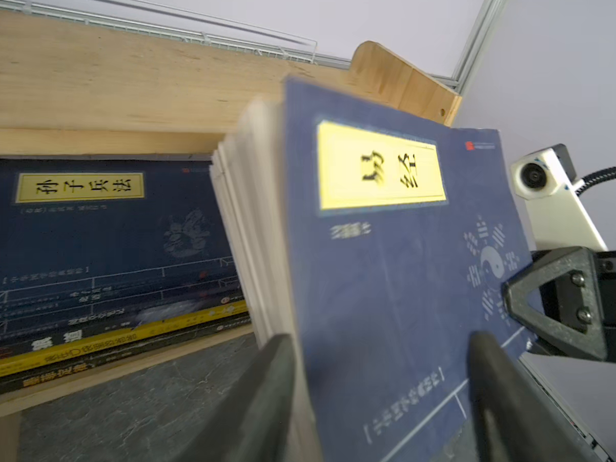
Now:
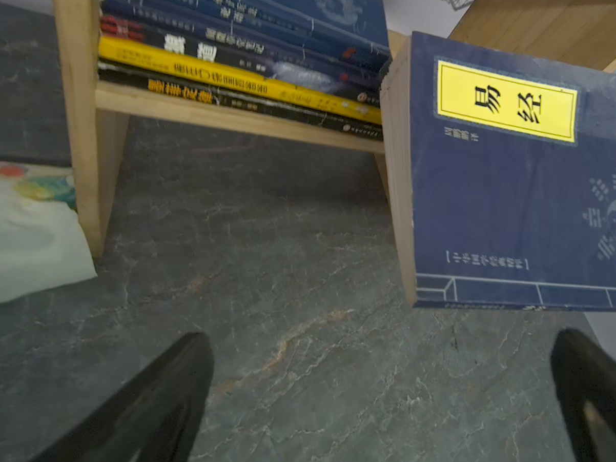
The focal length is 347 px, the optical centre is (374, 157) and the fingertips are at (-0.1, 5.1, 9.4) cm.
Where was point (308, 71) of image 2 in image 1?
[170, 306]
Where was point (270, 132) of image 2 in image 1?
[149, 364]
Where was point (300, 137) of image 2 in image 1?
[179, 354]
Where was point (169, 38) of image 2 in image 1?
[36, 342]
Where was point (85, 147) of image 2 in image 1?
out of view
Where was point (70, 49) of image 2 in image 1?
out of view
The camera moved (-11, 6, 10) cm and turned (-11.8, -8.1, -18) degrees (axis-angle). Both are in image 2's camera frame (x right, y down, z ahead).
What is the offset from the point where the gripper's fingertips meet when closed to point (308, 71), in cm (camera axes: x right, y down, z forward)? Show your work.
Same point in image 1: (170, 306)
Lens distortion: small, but non-square pixels can throw off triangulation
Depth ~ 25.3 cm
Right of the camera ~ -4.8 cm
Down from the camera ~ -5.9 cm
Offset = (right, down, depth) - fingertips = (-4.8, -5.9, 25.3) - (-0.1, 5.1, 9.4) = (-4.7, -11.0, 15.9) cm
Would closing now pinch that exact spot? no
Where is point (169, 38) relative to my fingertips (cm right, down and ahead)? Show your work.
Same point in image 1: (36, 342)
Lens distortion: small, but non-square pixels can throw off triangulation
Depth ~ 20.9 cm
Right of the camera ~ -12.4 cm
Down from the camera ~ -6.8 cm
Offset = (right, down, depth) - fingertips = (-12.4, -6.8, 20.9) - (-0.1, 5.1, 9.4) = (-12.3, -11.9, 11.5) cm
Would closing now pinch that exact spot? no
